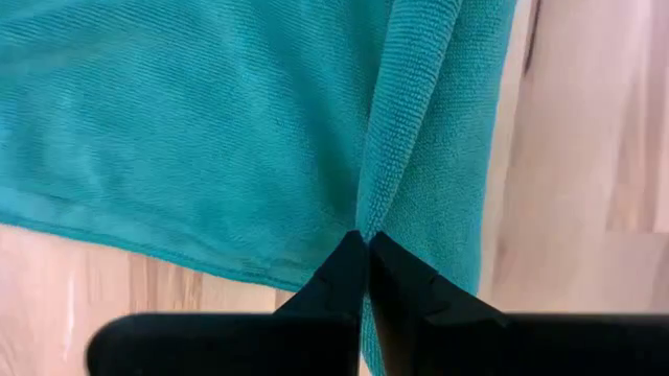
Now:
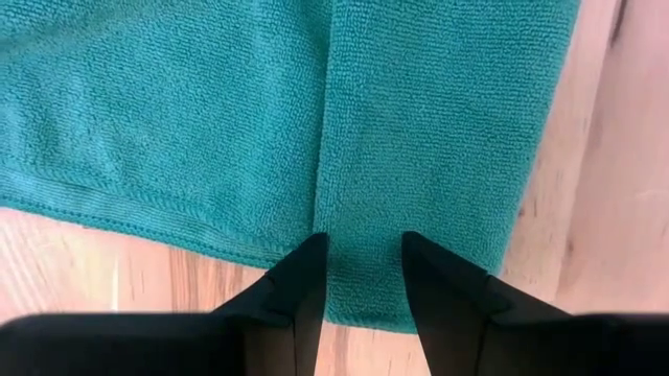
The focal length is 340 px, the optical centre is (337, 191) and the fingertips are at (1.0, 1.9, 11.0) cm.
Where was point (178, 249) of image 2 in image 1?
[150, 259]
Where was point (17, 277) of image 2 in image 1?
out of view
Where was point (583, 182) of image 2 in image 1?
[510, 188]
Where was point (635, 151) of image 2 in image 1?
[551, 161]
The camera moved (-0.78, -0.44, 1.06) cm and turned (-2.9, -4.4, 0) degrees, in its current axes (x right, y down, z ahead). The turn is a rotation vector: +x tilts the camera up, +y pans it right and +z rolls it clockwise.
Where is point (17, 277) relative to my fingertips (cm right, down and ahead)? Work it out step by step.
In image 1: out of view, so can't triangulate
Depth by eye ≈ 13.2 cm
Right of the camera ≈ -12.6 cm
Down from the camera ≈ 3.4 cm
From the fingertips = (right, down, depth) − fingertips = (-12.6, 3.4, 13.2) − (1.0, 1.9, 11.0) = (-13.6, 1.5, 2.2) cm
If I closed now, would that point be between the fingertips? no
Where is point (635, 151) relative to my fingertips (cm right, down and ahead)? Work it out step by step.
In image 1: (551, 161)
Lens distortion: small
Corrected for the turn = (551, 161) rotated by (2.9, 4.4, 0) degrees = (591, 141)
Disparity in x = 591 − 635 = -44 px
Pixels from centre = 591 − 337 = 254 px
Depth = (focal length × move right − pixels from centre × move ahead) ÷ disparity = (340 × (-0.78) − 254 × 1.06) ÷ (-44) = (-265.2 − 269.24) ÷ (-44) = -534.44 ÷ (-44) = 12.1 cm
Right of the camera ≈ 10.8 cm
Down from the camera ≈ -1.4 cm
From the fingertips = (right, down, depth) − fingertips = (10.8, -1.4, 12.1) − (1.0, 1.9, 11.0) = (9.8, -3.3, 1.1) cm
If I closed now, would that point be between the fingertips? no
